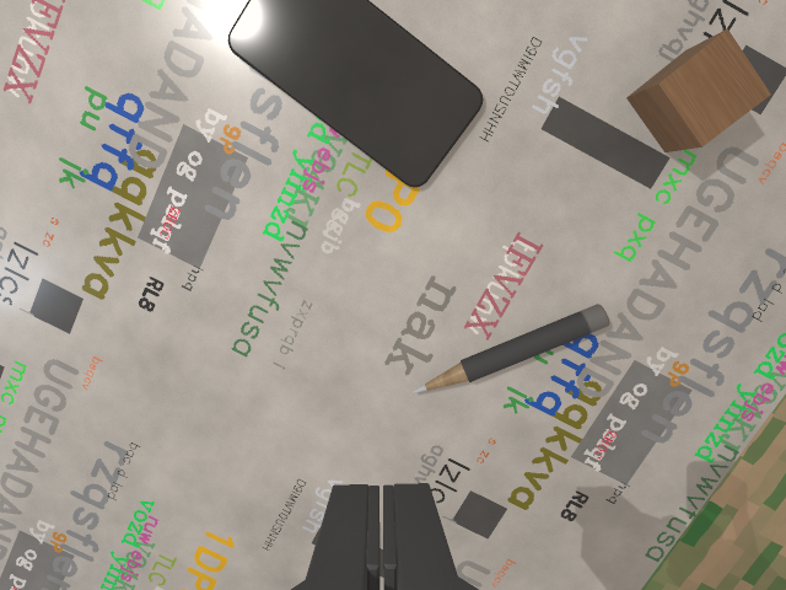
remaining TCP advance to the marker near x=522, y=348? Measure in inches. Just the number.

9.3

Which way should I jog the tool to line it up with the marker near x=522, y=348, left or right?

right

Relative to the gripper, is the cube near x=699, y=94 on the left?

no

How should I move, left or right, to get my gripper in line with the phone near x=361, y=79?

left

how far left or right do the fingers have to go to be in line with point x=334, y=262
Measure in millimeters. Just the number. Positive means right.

-32

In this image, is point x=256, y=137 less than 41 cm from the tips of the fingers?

yes

